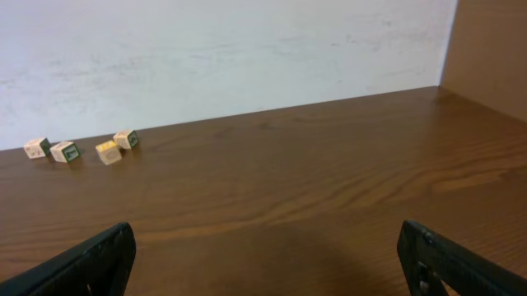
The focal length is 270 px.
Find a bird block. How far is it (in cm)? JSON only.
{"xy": [109, 151], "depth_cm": 48.6}
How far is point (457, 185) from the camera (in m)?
0.355
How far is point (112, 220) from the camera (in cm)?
35.9
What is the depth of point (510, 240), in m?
0.277
